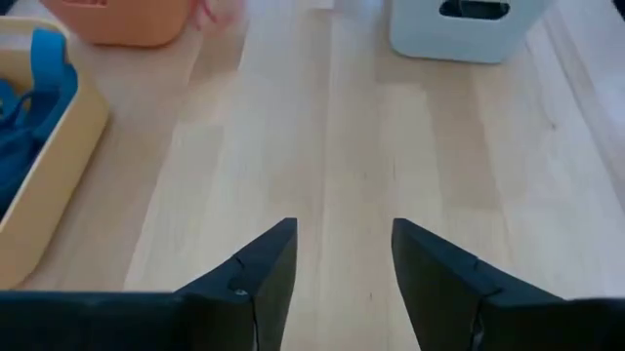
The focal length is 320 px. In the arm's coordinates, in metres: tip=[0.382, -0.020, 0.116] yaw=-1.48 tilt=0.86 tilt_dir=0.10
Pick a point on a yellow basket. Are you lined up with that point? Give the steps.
Yellow basket: at (33, 214)
Spot straight below the gripper: (333, 296)
Offset right in the image ≈ -0.206 m
Offset up in the image ≈ 0.048 m
Image right, in the arm's axes = (cos(yaw), sin(yaw)) = (cos(-1.48), sin(-1.48)) = (0.091, -0.996)
Image up, in the arm's axes = (-sin(yaw), cos(yaw)) = (0.996, 0.091)
Move = offset right × image right + offset up × image up = -0.206 × (0.091, -0.996) + 0.048 × (0.996, 0.091) = (0.029, 0.210) m
New position = tip + move = (0.382, -0.020) + (0.029, 0.210) = (0.411, 0.190) m
Length of the move = √(0.029² + 0.210²) = 0.212 m
Lined up (within 0.02 m)? 0.212 ≥ 0.02, so no
